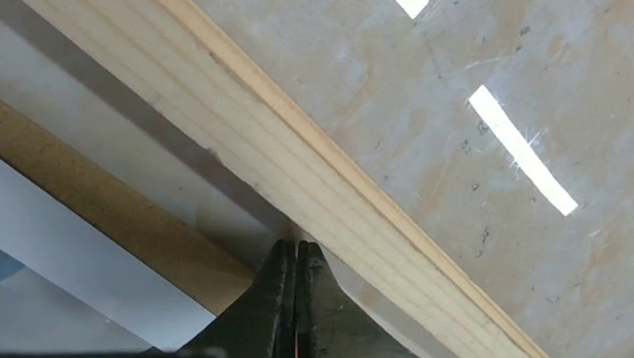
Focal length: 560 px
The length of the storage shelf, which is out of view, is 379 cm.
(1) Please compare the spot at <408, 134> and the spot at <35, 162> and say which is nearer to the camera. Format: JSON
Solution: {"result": "spot at <35, 162>"}
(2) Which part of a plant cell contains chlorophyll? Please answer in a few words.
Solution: The chloroplasts
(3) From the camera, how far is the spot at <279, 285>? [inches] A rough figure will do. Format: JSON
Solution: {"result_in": 4}
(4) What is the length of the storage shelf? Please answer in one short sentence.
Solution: The storage shelf is 379 cm long.
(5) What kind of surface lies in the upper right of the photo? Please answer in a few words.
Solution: A mottled, greyish-beige surface
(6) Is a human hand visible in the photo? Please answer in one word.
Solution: No
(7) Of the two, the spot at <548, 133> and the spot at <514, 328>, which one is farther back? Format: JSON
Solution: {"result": "spot at <514, 328>"}
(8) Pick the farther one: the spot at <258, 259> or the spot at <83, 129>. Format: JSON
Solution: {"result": "spot at <258, 259>"}
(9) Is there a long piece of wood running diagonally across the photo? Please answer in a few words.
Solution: Yes, there is.
